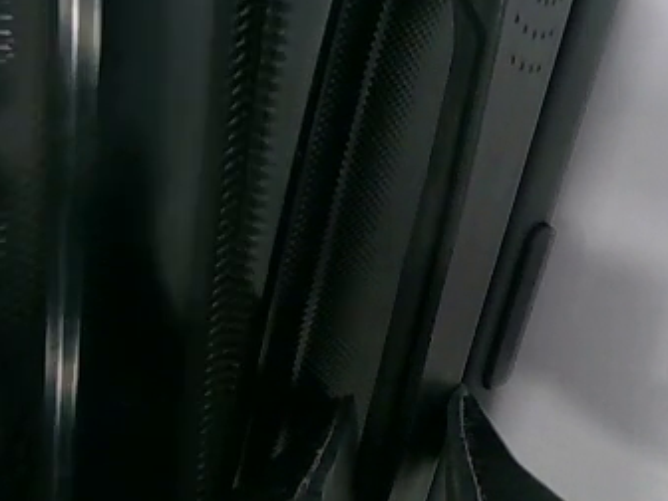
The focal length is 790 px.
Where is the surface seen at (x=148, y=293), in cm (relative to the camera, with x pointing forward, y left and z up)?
(10.3, 2.3, -0.6)

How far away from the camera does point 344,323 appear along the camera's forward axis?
12.4 cm

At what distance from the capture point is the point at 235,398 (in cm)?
11.5

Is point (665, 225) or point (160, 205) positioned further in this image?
point (665, 225)

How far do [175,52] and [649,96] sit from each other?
0.397 ft

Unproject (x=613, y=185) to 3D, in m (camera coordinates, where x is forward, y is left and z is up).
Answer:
(0.181, -0.066, 0.015)

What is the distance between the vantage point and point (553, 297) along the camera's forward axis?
0.631 feet

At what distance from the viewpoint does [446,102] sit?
4.63 inches

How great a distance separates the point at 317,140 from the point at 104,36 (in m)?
0.028

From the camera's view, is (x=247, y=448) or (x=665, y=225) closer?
(x=247, y=448)

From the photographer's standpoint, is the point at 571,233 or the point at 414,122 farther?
the point at 571,233

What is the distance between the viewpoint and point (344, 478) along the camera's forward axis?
100mm

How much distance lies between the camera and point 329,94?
0.346 ft

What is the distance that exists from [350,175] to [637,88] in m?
0.094

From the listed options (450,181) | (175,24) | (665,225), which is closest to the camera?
(175,24)

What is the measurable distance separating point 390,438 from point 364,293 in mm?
29

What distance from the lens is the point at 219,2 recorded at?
9.2 cm

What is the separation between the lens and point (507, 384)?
0.662ft

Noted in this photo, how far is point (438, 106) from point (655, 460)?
0.108 m

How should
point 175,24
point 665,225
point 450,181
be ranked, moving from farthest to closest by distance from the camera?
point 665,225
point 450,181
point 175,24

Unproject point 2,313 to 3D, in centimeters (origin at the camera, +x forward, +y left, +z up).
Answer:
(10.6, 4.2, -0.8)

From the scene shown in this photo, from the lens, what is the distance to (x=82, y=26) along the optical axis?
9.3cm

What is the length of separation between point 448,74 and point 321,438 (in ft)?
0.188
